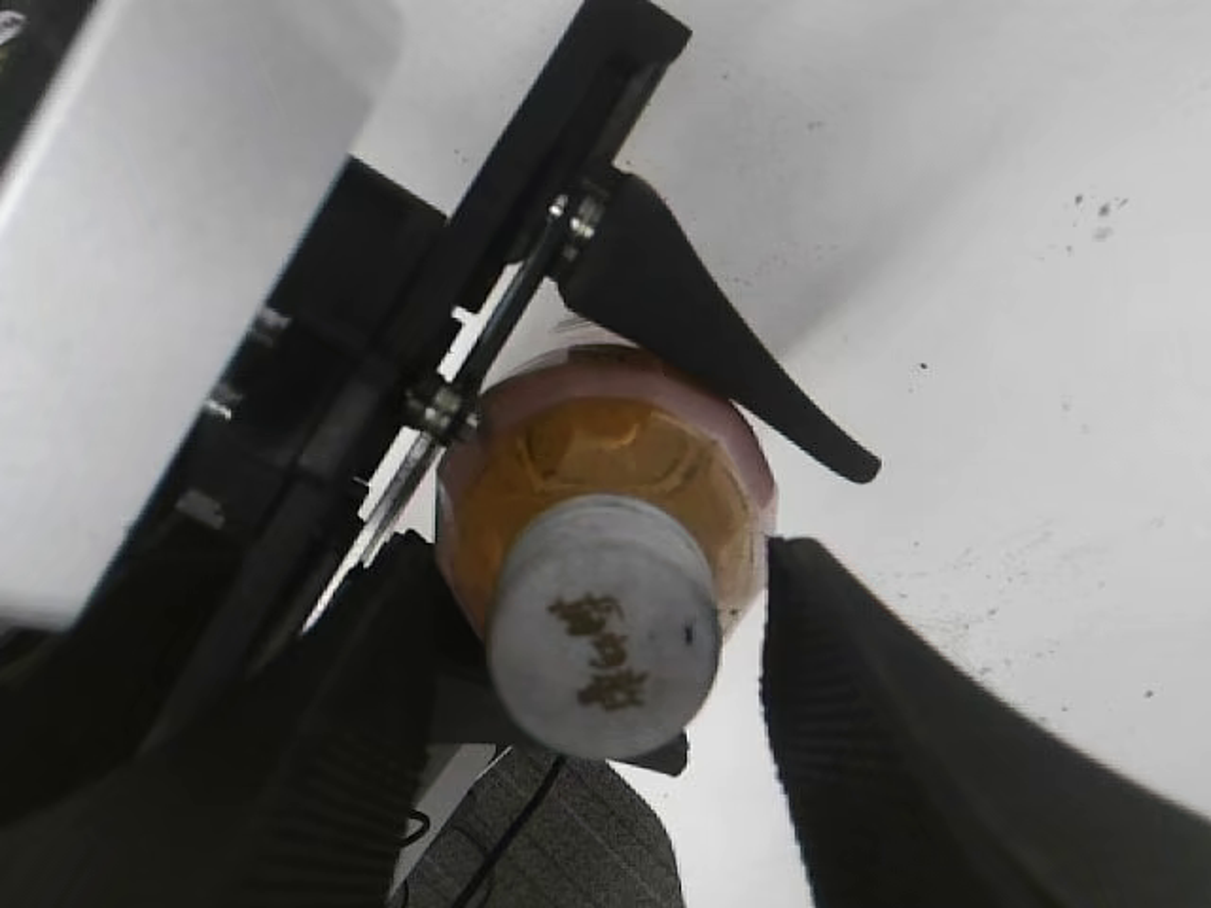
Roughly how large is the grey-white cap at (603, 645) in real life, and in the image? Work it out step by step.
True span ≈ 3.2 cm
Opposite edges: (603, 496), (603, 757)
Span in pixels = 757 - 496 = 261 px
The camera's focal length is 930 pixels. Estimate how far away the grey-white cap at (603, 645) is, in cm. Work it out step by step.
Distance = focal length * true span / span in pixels = 930 * 3.2 / 261 = 11.4 cm
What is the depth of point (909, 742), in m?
0.075
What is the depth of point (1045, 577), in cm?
33.2
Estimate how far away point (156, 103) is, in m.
0.074
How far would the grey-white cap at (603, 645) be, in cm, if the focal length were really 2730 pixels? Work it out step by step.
Distance = focal length * true span / span in pixels = 2730 * 3.2 / 261 = 33.5 cm
